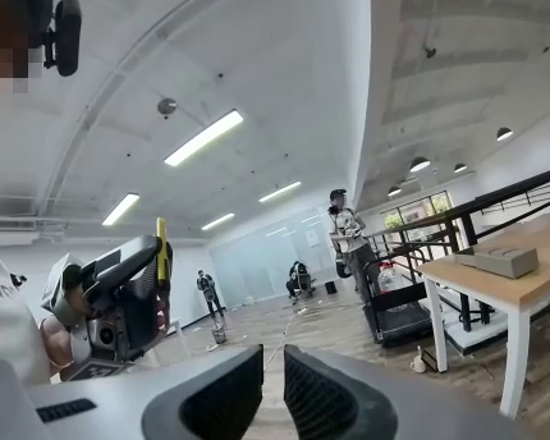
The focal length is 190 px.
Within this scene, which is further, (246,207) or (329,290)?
(246,207)

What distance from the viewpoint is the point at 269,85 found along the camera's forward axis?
2866 mm

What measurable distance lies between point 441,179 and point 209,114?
7991 millimetres

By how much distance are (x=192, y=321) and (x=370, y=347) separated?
5359 millimetres

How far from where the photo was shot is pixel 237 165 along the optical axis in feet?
16.174

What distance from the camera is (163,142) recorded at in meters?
3.197

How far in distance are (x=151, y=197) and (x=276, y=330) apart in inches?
177.21

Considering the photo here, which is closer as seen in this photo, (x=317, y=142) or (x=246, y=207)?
(x=317, y=142)

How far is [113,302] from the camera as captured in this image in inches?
7.05

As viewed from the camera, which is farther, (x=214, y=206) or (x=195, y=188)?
(x=214, y=206)

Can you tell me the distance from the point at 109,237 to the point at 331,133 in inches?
232.82

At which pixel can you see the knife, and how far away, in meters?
(160, 257), 0.192 meters

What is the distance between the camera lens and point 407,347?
1.224m

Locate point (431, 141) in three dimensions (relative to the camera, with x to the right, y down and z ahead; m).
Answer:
(5.476, -2.987, 5.701)

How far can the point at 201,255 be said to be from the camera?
6.556m

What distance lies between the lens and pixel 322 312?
2.986 metres

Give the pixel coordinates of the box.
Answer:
(498, 260)

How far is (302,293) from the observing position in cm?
484.0

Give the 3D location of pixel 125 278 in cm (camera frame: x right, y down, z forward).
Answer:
(-16.5, 5.9, 17.5)
